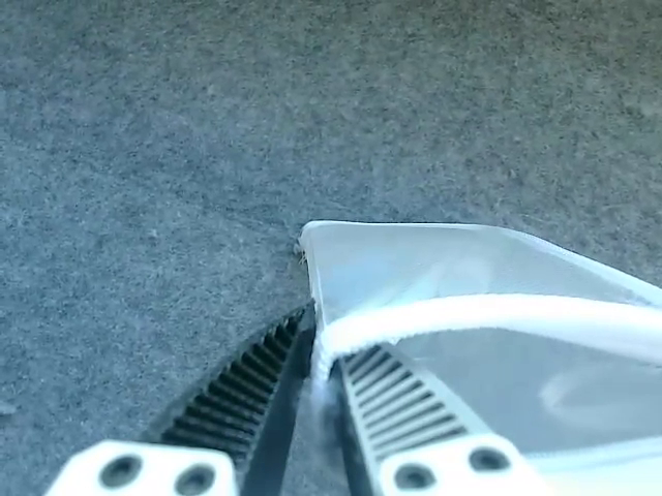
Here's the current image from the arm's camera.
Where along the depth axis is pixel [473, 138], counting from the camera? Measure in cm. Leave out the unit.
32.5
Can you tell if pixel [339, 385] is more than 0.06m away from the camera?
yes
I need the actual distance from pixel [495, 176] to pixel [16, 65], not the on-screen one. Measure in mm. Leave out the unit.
354
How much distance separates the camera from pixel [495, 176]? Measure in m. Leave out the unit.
0.317
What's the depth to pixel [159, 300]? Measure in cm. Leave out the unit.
29.3
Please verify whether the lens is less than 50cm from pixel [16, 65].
yes
